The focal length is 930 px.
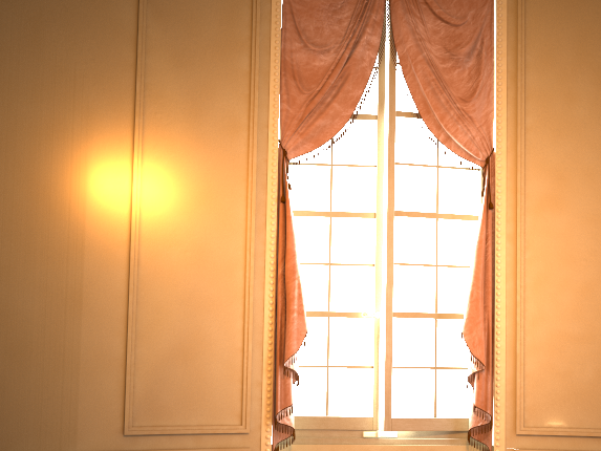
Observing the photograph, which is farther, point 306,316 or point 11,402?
point 306,316

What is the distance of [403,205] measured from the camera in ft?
18.7

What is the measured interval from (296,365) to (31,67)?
7.01 feet

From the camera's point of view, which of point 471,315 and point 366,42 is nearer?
point 471,315

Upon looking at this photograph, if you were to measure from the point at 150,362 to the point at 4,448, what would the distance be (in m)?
0.86

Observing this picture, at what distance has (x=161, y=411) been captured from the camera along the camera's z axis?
520 cm

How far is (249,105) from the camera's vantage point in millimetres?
5601

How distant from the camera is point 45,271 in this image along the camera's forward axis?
5.03 m

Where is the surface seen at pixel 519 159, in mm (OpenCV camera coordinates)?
(1313, -396, 5520)

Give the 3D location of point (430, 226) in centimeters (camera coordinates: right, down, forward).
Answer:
(80, 0, 572)

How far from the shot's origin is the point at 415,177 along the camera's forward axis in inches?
227

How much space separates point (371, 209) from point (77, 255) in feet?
5.86

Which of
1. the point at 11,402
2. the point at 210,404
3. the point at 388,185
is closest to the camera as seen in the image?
the point at 11,402

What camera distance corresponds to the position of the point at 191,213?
541cm

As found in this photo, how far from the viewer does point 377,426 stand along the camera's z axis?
559 centimetres

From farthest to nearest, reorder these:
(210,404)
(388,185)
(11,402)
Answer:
(388,185)
(210,404)
(11,402)

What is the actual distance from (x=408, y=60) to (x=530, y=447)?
8.02ft

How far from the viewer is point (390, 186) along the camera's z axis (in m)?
5.70

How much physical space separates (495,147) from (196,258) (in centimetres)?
190

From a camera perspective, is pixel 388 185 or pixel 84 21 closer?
pixel 84 21

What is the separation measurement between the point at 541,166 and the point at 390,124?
959 millimetres

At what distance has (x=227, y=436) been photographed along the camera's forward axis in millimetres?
5290

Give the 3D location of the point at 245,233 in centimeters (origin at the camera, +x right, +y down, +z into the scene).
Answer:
(-31, 5, 549)
